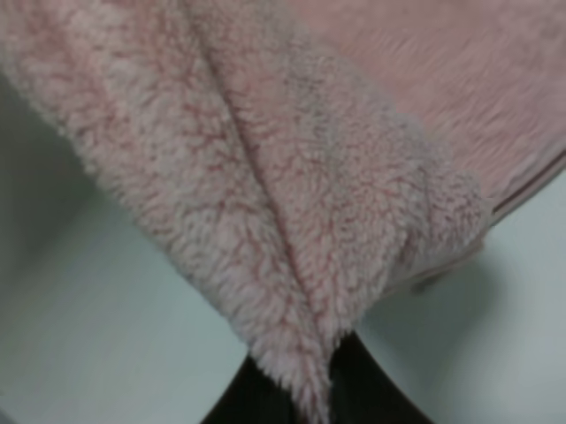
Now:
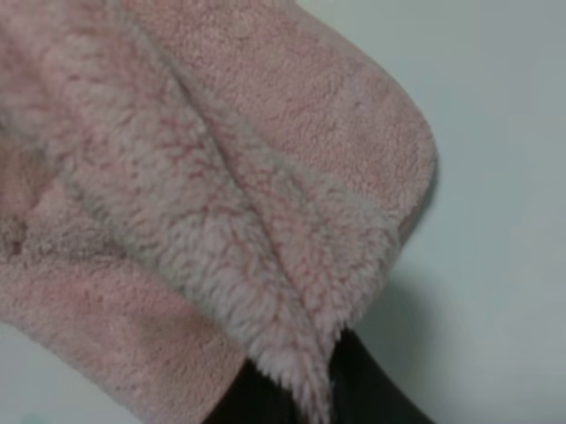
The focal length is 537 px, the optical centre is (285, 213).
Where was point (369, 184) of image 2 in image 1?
out of view
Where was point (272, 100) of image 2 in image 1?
out of view
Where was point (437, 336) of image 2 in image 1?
out of view
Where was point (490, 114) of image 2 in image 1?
out of view
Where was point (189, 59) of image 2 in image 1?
out of view
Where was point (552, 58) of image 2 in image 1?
out of view
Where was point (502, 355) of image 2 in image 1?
out of view
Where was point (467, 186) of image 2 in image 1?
out of view
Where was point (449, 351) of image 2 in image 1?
out of view
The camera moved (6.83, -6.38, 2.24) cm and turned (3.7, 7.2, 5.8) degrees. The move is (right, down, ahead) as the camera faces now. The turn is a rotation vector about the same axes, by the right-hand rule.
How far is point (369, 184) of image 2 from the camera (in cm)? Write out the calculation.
In image 1: out of view, so can't triangulate
Depth ~ 18.4 cm
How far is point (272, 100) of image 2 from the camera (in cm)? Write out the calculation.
In image 1: out of view, so can't triangulate
Depth ~ 18.7 cm
